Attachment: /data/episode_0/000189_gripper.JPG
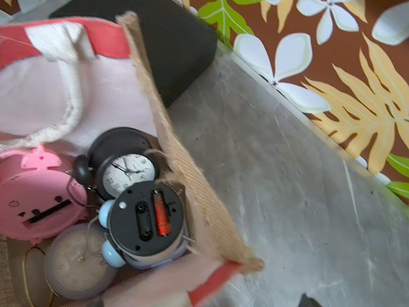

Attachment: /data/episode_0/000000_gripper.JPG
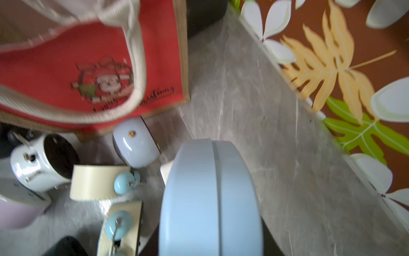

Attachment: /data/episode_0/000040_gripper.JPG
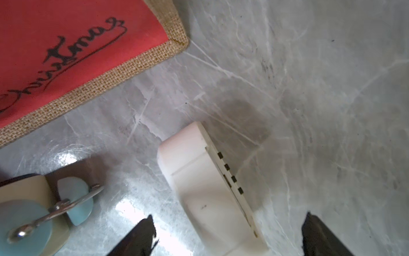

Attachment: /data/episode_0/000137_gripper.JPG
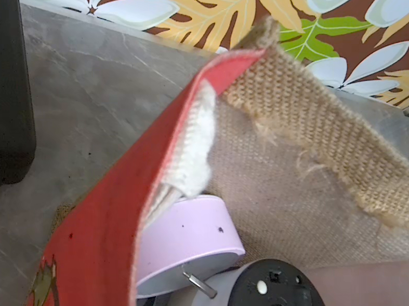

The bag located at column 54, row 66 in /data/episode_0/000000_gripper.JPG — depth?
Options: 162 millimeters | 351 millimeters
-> 162 millimeters
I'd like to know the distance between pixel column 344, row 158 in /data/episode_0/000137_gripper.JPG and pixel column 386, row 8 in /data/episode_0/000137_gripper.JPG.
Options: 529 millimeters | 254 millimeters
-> 529 millimeters
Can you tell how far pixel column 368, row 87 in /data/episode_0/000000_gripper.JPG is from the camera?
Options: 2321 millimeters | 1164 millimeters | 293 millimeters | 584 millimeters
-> 293 millimeters
